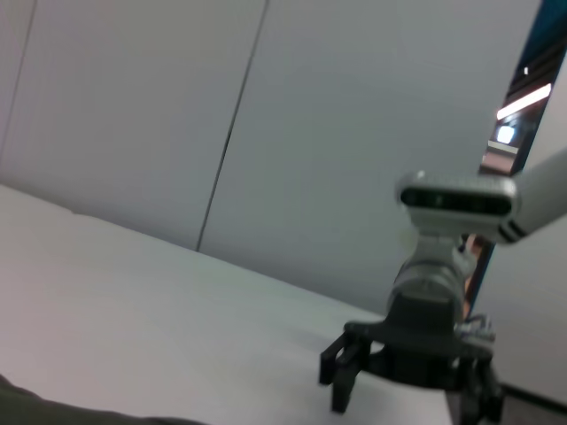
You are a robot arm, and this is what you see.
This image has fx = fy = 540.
- Where along the depth axis is the spot at x=81, y=267, counting from the camera? No need to be exact. Say it as you would aloud.
- sixty-four centimetres
- Is the spot at x=221, y=401 farther from the camera than the spot at x=229, y=156, or is it the other way around?
- the spot at x=229, y=156
- Give me the range from the camera to the spot at x=434, y=262. No need to be exact. Say it as you would aloud.
- forty-nine centimetres
- Where along the depth axis is the spot at x=348, y=31, counting from the camera? No need to be exact. Say it as you would aloud.
- eighty-two centimetres
